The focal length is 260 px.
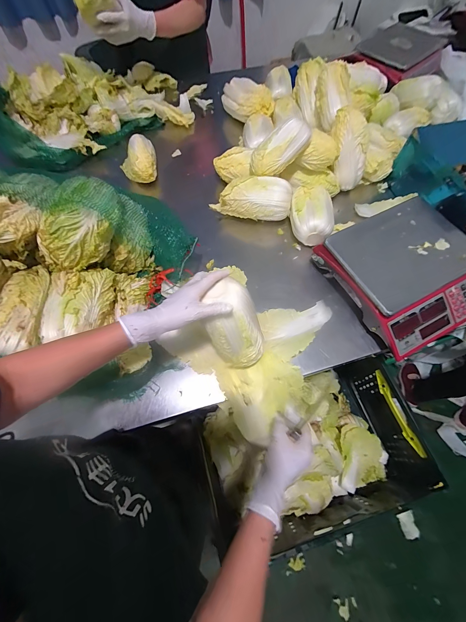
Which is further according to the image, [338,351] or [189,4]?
[189,4]

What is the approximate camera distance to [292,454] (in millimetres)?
392

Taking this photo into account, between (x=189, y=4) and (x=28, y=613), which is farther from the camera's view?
(x=189, y=4)

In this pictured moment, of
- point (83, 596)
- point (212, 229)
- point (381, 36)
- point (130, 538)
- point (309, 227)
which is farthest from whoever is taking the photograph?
point (381, 36)

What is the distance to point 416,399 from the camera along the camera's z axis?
1216 mm

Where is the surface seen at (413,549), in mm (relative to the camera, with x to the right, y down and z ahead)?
(730, 963, 1044)

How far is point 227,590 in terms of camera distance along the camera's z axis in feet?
0.946

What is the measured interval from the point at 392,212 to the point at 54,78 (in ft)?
3.743

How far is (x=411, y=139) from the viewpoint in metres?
0.701

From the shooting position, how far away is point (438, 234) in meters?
0.592

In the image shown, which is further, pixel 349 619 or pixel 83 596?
pixel 349 619

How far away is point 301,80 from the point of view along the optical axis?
31.49 inches

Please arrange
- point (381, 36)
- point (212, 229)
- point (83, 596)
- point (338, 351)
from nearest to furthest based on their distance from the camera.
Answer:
point (83, 596), point (338, 351), point (212, 229), point (381, 36)

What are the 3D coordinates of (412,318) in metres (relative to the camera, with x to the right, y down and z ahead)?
(0.382, 0.016, 0.547)

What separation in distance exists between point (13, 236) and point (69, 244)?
11.5cm

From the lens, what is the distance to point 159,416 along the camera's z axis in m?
0.540

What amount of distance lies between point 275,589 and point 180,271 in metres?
1.550

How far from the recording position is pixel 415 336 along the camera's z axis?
21.57 inches

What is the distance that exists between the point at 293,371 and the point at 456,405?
1.230 m

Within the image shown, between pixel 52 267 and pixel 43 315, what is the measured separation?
0.409ft

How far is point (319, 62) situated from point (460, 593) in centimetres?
210.1

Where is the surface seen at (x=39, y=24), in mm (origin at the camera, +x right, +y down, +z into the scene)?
(-890, -1316, 1185)

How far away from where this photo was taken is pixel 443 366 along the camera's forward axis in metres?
1.328
